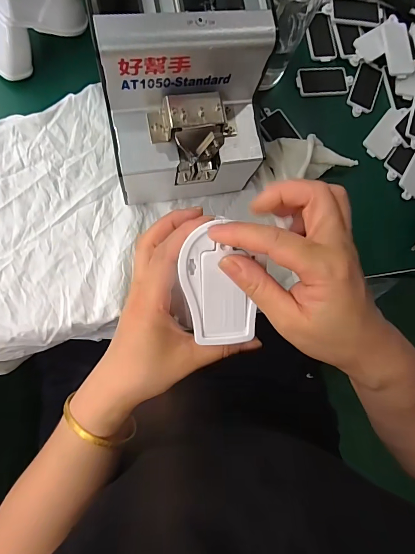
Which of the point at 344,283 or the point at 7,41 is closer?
the point at 344,283

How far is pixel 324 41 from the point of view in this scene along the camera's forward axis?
1.328ft

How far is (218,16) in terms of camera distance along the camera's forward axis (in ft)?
0.76

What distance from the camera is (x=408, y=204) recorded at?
15.69 inches

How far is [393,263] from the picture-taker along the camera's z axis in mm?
398

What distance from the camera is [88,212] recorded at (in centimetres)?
34.4

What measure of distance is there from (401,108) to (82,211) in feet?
1.27

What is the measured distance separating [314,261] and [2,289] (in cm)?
28.6

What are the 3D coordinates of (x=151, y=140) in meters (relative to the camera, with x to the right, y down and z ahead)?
(-0.046, -0.113, 0.281)

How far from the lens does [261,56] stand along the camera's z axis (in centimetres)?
25.3

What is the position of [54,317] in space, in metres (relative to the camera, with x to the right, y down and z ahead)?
(-0.148, 0.039, 0.328)

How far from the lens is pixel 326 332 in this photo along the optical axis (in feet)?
0.70

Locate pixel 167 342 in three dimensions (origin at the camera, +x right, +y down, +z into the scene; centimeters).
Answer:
(-2.9, 4.8, 24.7)

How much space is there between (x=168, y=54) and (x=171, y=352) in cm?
20.7

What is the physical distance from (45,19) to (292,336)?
0.36m

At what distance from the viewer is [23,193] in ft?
1.10

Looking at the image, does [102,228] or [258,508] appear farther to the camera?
[102,228]

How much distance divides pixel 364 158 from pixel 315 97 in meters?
0.09

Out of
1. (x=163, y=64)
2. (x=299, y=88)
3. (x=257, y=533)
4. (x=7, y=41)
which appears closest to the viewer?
(x=257, y=533)

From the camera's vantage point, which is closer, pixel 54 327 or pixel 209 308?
pixel 209 308

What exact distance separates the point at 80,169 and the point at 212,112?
0.510ft

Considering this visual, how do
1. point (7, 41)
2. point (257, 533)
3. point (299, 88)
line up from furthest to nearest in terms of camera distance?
1. point (299, 88)
2. point (7, 41)
3. point (257, 533)

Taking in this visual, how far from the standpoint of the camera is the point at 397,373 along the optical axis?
231 millimetres
